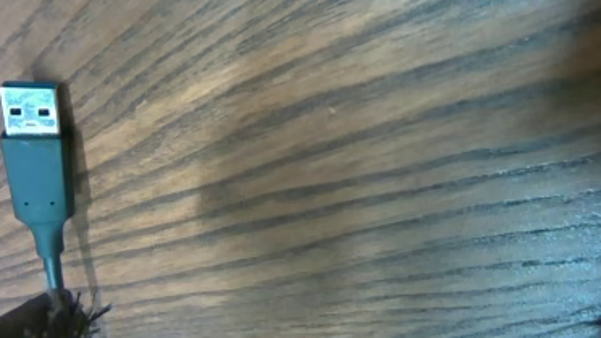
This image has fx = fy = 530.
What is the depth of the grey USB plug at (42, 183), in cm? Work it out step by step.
Physical size ≈ 1.6 cm
Opposite edges: (9, 190), (71, 178)
Size in the image = √((71 - 9)² + (190 - 178)²) = 63 px
Depth = focal length × physical size / size in the image = 530 × 1.6 / 63 = 13.5 cm
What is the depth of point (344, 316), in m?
0.127
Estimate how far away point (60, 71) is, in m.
0.129
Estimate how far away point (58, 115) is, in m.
0.133
